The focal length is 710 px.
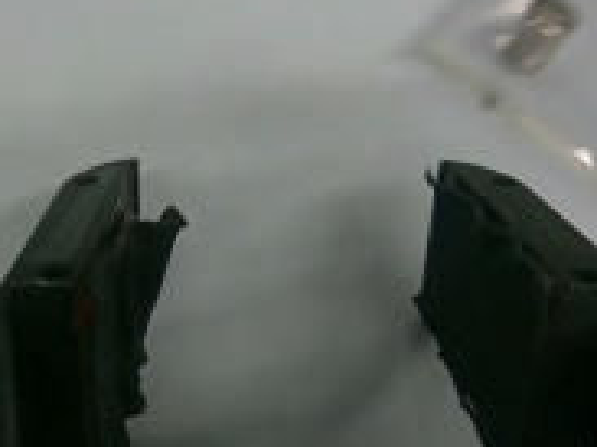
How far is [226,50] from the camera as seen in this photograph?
0.504 feet

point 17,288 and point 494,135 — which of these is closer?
point 17,288

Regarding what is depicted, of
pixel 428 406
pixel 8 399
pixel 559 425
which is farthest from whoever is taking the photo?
pixel 428 406

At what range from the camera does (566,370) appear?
8.1 cm

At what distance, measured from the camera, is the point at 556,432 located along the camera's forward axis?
0.084 meters

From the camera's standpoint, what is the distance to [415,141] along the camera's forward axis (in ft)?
0.513

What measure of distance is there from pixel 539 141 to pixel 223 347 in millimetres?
82

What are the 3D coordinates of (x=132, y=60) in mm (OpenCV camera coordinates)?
(-36, -35, 149)

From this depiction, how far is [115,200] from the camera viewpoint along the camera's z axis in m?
0.093

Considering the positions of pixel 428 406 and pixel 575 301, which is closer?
pixel 575 301

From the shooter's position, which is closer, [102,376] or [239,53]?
[102,376]

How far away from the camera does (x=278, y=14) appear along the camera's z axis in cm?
15.7

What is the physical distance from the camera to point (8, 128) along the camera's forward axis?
0.141 m

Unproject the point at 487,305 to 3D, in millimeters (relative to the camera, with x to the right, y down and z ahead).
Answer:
(23, 10, 92)

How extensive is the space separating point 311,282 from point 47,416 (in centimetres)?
7.5

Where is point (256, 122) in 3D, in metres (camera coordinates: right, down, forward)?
(-0.009, -0.022, 0.151)

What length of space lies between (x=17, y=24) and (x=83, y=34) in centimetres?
1.4

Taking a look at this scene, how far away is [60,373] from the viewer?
0.076 metres

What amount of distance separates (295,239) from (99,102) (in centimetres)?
5.0

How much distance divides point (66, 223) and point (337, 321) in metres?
0.072

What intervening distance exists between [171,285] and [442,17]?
3.37 inches

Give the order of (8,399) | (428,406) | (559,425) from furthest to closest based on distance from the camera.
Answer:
1. (428,406)
2. (559,425)
3. (8,399)

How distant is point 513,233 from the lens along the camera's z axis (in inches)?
3.48
